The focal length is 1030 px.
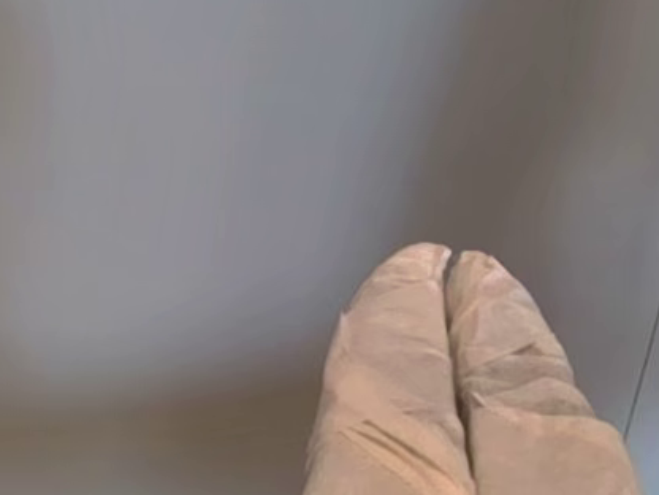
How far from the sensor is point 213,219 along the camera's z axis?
0.513 metres

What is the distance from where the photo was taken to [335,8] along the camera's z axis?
461 mm

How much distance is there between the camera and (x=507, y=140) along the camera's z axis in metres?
0.538

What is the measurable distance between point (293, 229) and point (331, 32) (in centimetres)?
10.8

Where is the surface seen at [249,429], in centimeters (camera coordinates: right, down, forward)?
(-4.9, 10.8, 61.8)

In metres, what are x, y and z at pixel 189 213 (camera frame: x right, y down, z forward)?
(-0.068, -0.016, 0.506)

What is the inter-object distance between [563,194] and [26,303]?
0.947 ft

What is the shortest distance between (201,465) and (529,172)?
0.262 m

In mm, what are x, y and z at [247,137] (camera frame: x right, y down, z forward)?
(-38, -51, 490)

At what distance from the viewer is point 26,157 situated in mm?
461

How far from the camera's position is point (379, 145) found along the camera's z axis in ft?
1.689

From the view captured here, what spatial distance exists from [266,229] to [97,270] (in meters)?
0.086

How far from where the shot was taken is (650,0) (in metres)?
0.509

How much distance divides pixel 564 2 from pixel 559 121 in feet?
0.220

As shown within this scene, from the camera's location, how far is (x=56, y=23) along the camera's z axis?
428 millimetres

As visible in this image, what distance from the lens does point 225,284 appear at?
543 millimetres

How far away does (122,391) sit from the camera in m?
0.568
